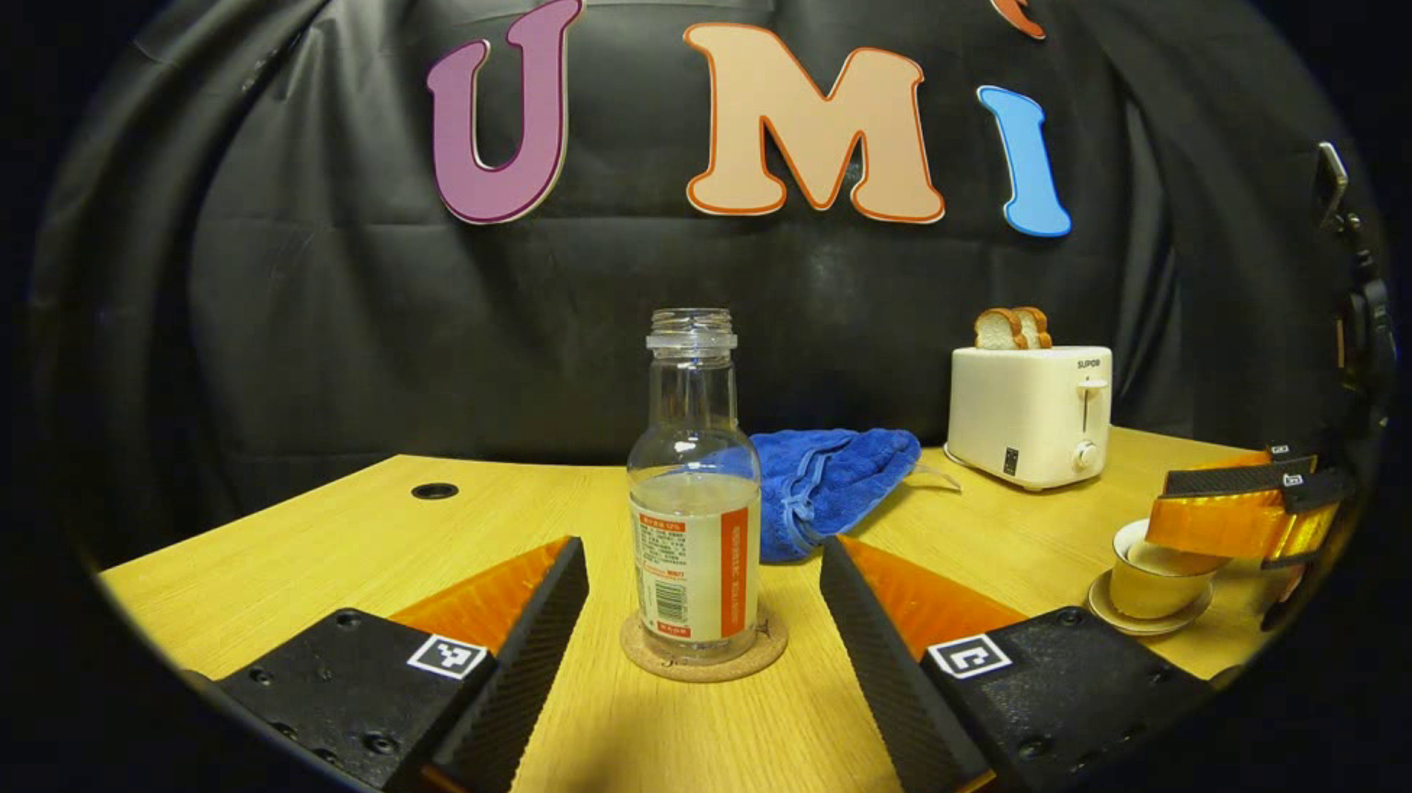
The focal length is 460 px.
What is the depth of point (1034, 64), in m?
0.527
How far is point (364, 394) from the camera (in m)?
0.481
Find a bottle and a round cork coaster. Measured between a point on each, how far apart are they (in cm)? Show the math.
Bottle: pixel (690, 456), depth ≈ 17.7 cm
Round cork coaster: pixel (768, 644), depth ≈ 19.6 cm
Difference in the image plane ≈ 13.5 cm
Depth difference = 19.6 - 17.7 = 1.9 cm
Straight-line distance = √(difference in the image plane² + depth difference²) = √(13.5² + 1.9²) = 13.6 cm
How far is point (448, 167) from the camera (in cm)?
46.6
